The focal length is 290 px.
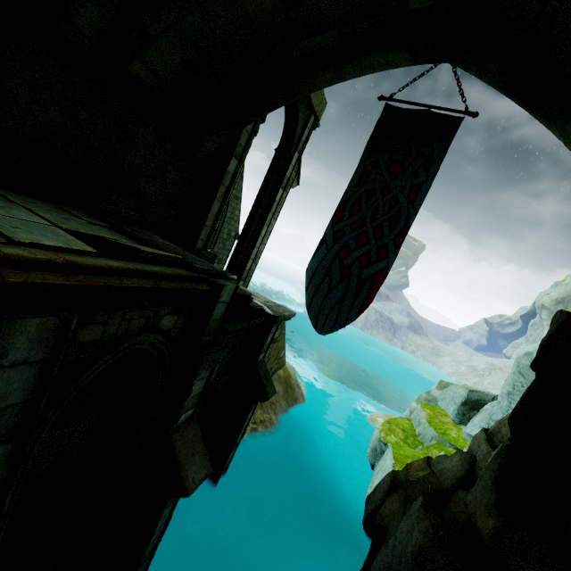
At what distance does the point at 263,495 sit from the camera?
9.20 meters

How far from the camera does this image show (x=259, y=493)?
9164mm

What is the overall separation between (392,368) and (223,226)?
36276mm

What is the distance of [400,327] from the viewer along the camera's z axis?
2130 inches

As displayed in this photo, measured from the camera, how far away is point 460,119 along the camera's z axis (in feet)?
18.1

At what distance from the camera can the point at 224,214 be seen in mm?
15430

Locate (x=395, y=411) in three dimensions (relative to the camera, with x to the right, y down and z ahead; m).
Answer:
(8.71, 9.98, 22.56)

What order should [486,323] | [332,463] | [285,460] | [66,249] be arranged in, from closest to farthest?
1. [66,249]
2. [285,460]
3. [332,463]
4. [486,323]

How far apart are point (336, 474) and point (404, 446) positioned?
12.5 ft

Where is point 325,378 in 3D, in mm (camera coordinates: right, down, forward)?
(2957, 6945, 21266)

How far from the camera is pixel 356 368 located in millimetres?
41531

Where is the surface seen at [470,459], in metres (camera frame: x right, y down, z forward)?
(4.26, 4.01, 6.57)

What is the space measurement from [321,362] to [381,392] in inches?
353

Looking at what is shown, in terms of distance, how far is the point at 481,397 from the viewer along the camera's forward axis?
12688mm

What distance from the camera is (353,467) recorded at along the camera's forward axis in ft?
42.3

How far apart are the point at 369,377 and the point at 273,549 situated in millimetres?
35722

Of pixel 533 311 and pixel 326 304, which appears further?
pixel 533 311

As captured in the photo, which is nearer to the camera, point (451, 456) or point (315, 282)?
point (315, 282)

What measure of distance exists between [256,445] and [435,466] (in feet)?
20.5

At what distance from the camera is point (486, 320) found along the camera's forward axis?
226ft

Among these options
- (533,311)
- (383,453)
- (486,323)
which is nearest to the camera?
(383,453)

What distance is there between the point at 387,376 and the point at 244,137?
40678 mm

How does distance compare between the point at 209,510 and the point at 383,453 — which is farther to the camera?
the point at 383,453
